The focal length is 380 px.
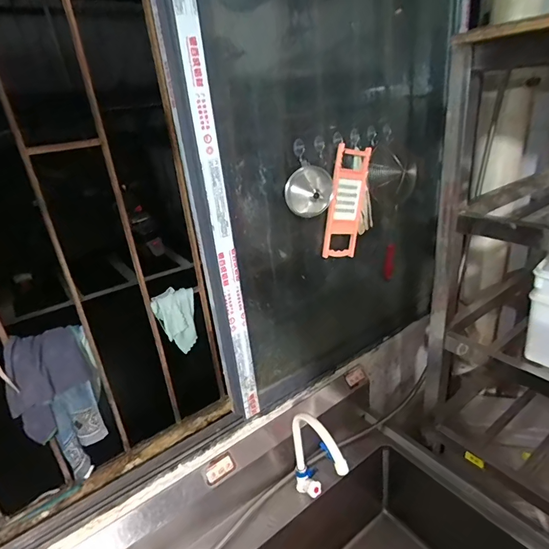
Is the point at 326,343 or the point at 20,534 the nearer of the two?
the point at 20,534

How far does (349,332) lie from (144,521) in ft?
2.249

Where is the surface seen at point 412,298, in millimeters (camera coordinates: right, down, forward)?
(440, 76, 1217)

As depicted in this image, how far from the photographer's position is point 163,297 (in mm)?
847

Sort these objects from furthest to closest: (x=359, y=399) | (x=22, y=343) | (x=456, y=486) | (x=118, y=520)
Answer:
(x=359, y=399), (x=456, y=486), (x=118, y=520), (x=22, y=343)

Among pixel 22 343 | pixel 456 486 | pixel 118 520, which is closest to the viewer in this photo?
pixel 22 343

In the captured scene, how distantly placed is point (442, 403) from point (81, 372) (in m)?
1.045

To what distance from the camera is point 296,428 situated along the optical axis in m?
0.896

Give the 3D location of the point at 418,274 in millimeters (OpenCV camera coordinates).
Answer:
(454, -1, 1196)

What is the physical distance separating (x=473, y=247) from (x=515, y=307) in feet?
1.121

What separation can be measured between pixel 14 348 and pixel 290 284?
587 millimetres

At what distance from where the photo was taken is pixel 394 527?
1.125m

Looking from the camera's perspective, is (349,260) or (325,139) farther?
(349,260)

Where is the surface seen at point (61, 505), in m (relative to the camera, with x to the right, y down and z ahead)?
(-0.457, 0.495, 0.817)

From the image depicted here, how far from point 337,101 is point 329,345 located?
2.167 feet

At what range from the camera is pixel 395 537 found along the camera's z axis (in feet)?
3.593

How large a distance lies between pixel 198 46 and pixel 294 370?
2.514 ft

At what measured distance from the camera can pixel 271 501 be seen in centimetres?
94.8

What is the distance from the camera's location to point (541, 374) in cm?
74.8

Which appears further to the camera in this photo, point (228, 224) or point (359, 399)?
point (359, 399)

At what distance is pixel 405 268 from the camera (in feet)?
3.859

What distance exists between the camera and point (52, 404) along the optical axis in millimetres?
738

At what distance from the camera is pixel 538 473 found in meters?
1.060
